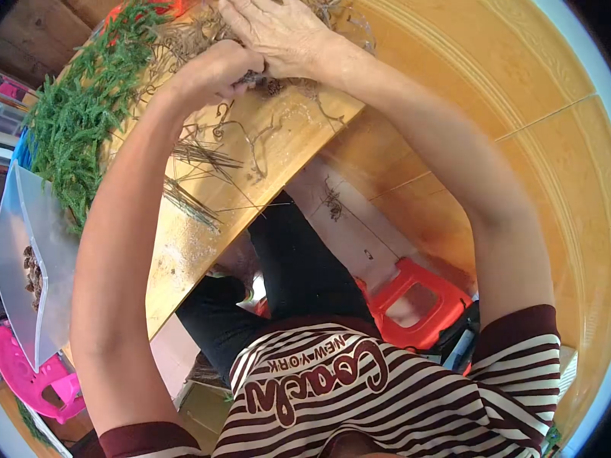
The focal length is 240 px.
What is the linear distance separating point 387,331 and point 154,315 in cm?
58.5

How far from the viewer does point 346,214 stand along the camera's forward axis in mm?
1030

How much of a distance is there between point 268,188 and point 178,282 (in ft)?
0.604

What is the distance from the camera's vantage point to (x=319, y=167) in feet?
3.374

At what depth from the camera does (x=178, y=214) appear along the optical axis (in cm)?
29.1

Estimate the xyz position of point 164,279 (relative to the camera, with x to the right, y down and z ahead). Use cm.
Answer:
(-20.3, 7.3, 28.9)

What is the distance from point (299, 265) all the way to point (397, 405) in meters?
0.358

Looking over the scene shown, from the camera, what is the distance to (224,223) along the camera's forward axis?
0.962 feet

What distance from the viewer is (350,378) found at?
23.2 cm

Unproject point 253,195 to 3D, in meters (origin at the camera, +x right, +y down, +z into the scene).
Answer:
(-0.067, -0.044, 0.295)

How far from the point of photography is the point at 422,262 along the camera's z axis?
949 mm

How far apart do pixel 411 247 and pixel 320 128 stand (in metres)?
0.853

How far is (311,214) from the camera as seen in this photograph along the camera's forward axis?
106.9 centimetres

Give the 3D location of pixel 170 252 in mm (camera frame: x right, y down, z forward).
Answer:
(-190, 33, 290)

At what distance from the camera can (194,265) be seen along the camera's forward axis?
0.954ft

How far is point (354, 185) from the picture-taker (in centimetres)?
100.3
